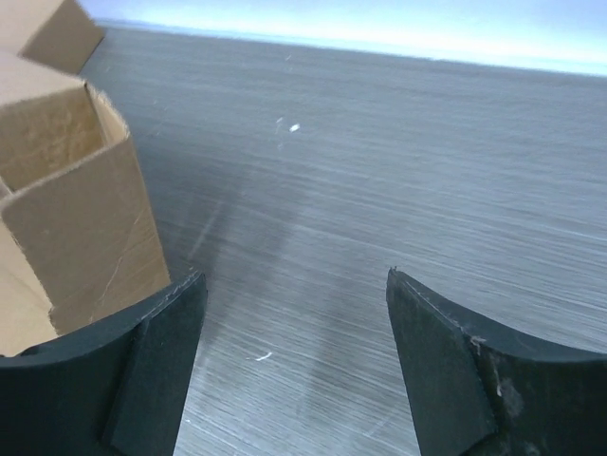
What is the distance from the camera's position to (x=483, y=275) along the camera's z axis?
0.855 feet

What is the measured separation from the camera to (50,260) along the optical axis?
0.518ft

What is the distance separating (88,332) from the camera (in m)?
0.087

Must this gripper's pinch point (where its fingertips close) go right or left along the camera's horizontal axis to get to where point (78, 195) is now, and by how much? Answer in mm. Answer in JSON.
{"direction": "left", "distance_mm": 91}

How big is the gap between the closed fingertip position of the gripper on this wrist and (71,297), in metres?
0.109

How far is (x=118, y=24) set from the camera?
0.504m

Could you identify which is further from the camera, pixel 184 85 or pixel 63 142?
pixel 184 85

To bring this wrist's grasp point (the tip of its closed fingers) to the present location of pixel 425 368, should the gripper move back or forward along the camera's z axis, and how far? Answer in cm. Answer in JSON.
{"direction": "back", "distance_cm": 4.5}

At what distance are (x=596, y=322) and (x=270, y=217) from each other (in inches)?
9.46

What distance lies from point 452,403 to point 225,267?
0.247 m

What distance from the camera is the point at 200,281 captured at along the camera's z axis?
0.144m

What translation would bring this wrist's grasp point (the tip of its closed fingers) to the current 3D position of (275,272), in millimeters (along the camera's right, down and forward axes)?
(-16, 14, 151)

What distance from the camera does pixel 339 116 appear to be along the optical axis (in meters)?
0.347

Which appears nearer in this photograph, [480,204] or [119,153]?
[119,153]

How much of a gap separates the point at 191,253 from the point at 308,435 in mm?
174

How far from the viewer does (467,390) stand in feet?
0.256

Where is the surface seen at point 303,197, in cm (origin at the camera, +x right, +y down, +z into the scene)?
(0.4, -3.0, 32.2)

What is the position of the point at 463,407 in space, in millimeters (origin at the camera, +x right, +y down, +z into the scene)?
(36, 38, 80)

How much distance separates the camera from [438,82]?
0.335m

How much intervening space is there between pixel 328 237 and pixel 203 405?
0.157 m

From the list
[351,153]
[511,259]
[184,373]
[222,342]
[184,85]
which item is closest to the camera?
[184,373]

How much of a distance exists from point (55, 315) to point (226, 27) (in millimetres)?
393

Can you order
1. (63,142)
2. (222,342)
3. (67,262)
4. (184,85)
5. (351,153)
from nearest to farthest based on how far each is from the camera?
1. (67,262)
2. (63,142)
3. (222,342)
4. (351,153)
5. (184,85)

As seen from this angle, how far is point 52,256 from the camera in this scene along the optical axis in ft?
0.517

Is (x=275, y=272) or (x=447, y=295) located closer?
(x=447, y=295)

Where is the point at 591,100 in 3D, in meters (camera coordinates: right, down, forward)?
(0.233, -0.105, 0.293)

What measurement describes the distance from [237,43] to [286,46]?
6.3 cm
